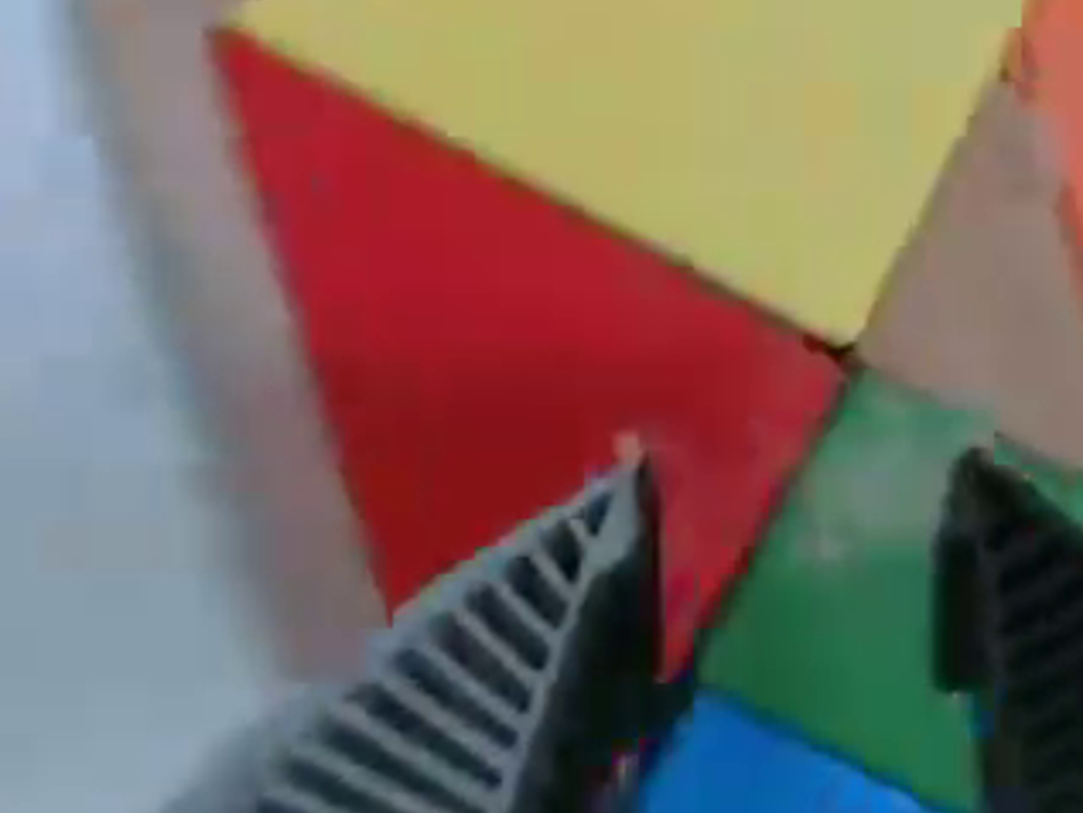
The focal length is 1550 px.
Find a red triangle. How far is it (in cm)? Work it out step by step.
Pixel: (493, 333)
Edges: (363, 524), (537, 195)
Span in the image = √((537 - 363)² + (524 - 195)²) = 372 px
Actual span ≈ 3.5 cm
Distance = focal length × actual span / span in the image = 1550 × 3.5 / 372 = 14.6 cm
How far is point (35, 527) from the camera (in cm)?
15.0
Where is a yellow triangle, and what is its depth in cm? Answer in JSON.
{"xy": [736, 59], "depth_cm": 14.3}
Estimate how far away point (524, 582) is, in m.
0.12
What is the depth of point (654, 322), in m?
0.14
